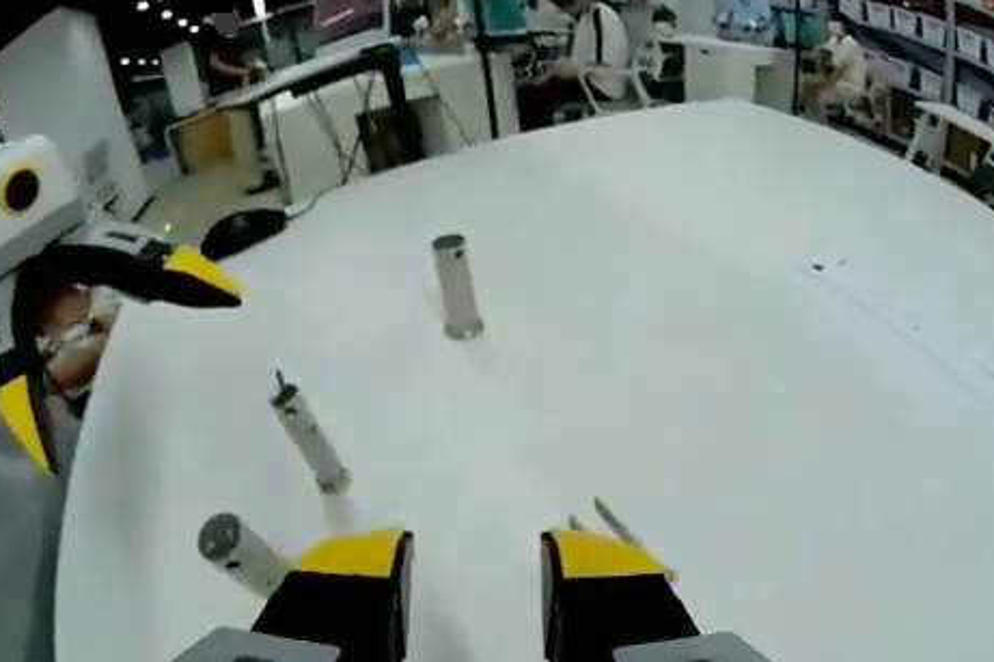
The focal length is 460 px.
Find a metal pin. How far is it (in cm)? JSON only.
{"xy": [451, 249], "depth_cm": 24.9}
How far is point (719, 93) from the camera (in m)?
2.65
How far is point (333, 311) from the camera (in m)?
0.34
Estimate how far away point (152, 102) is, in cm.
381.1
